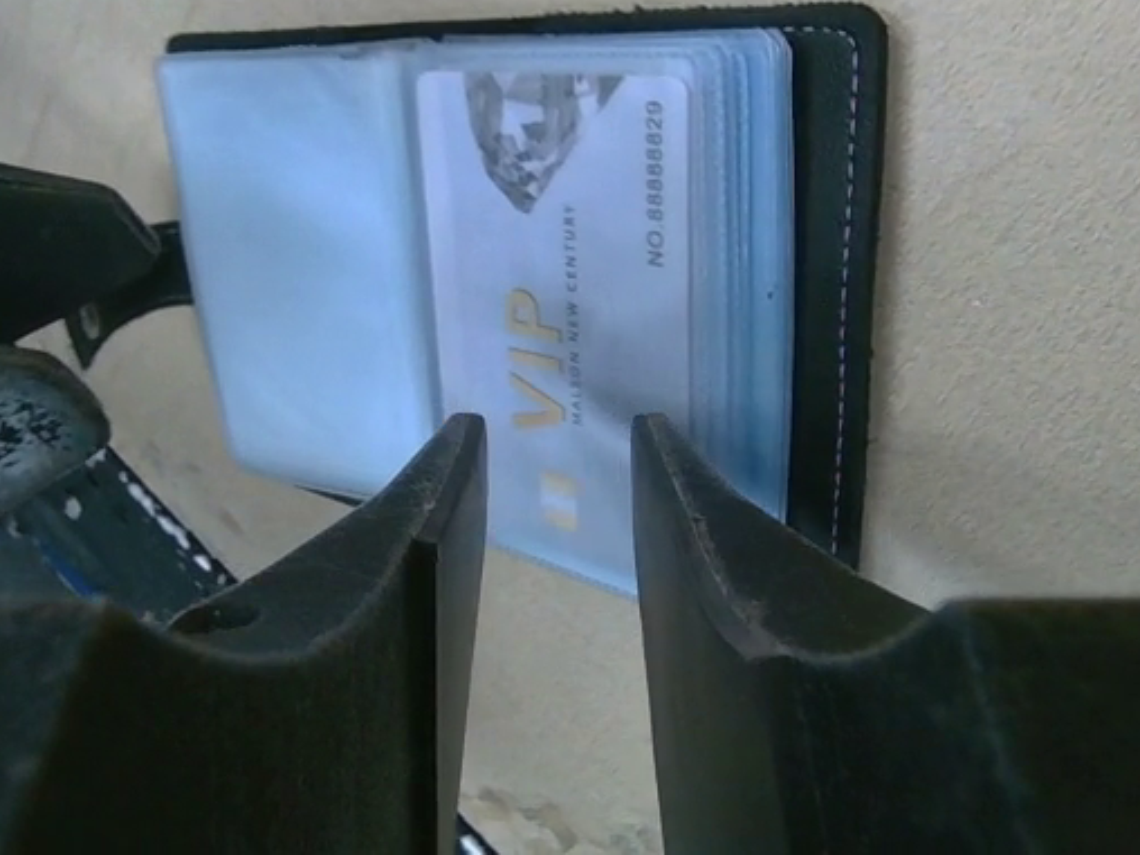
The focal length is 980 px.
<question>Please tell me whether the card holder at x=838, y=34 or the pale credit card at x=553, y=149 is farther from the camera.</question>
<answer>the pale credit card</answer>
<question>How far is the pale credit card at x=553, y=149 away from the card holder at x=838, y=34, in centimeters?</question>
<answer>roughly 4.7 cm</answer>
